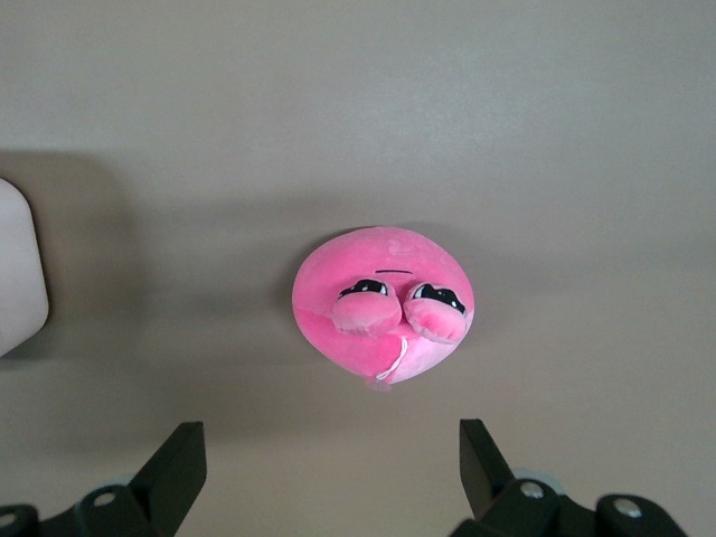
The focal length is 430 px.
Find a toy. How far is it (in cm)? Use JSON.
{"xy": [384, 302], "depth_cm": 33.0}
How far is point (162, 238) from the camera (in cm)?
50.2
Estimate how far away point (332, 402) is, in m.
0.556
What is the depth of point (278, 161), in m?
0.480
